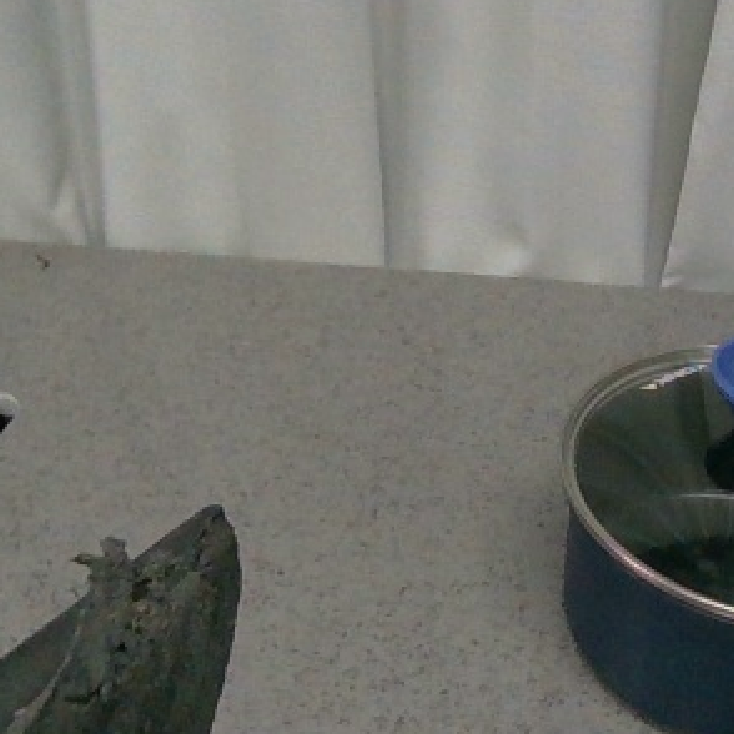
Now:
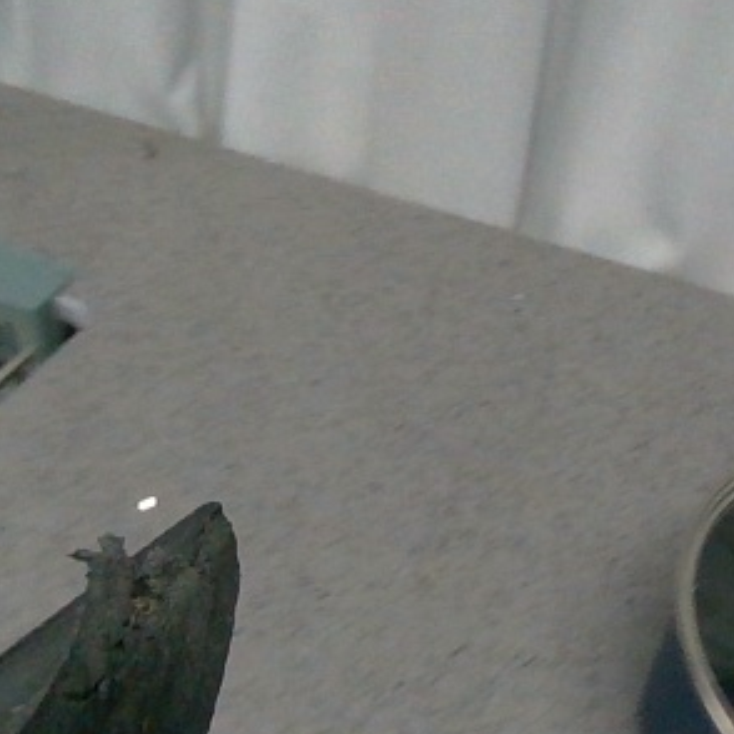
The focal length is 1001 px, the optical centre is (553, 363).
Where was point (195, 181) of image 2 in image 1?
[91, 279]
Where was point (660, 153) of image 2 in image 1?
[494, 172]
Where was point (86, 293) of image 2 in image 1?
[12, 386]
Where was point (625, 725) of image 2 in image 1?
[554, 613]
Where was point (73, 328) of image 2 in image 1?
[6, 418]
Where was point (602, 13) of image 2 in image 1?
[420, 64]
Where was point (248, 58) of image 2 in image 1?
[119, 163]
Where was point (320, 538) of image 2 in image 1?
[268, 531]
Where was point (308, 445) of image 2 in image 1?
[241, 464]
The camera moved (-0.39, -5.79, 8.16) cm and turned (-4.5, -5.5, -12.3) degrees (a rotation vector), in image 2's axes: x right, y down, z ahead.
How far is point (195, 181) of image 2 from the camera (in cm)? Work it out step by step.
Match in image 1: (91, 279)
Lens distortion: small
Without the rotation = (91, 279) rotated by (4.5, 5.5, 12.3) degrees = (233, 120)
Parallax in y = 120 − 181 = -61 px
Pixels from centre = 120 − 363 = -243 px
Depth = (focal length × move down − pixels from centre × move ahead) ÷ parallax = (1001 × (-5.79) − (-243) × 8.16) ÷ (-61) = (-5795.79 − (-1982.88)) ÷ (-61) = -3812.91 ÷ (-61) = 62.5 cm
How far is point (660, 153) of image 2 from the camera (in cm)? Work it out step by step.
Match in image 1: (494, 172)
Lens distortion: small
Without the rotation = (494, 172) rotated by (4.5, 5.5, 12.3) degrees = (641, 91)
Parallax in y = 91 − 153 = -62 px
Pixels from centre = 91 − 363 = -272 px
Depth = (focal length × move down − pixels from centre × move ahead) ÷ parallax = (1001 × (-5.79) − (-272) × 8.16) ÷ (-62) = (-5795.79 − (-2219.52)) ÷ (-62) = -3576.27 ÷ (-62) = 57.7 cm
